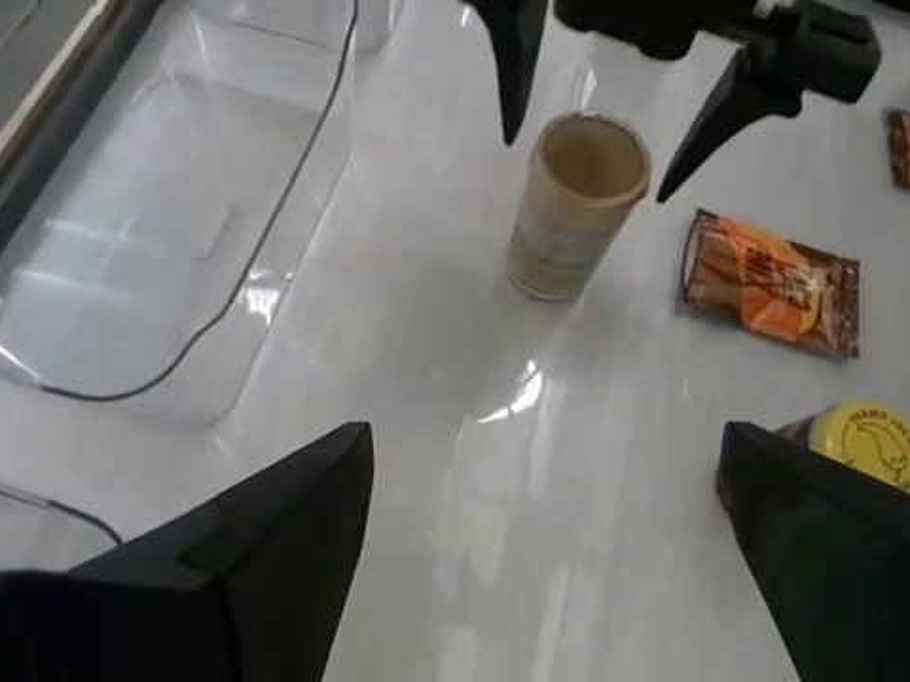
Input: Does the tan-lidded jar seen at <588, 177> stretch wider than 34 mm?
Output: yes
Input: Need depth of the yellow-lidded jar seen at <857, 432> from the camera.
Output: 26.8 cm
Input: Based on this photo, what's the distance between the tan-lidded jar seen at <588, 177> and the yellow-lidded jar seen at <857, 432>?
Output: 17.8 cm
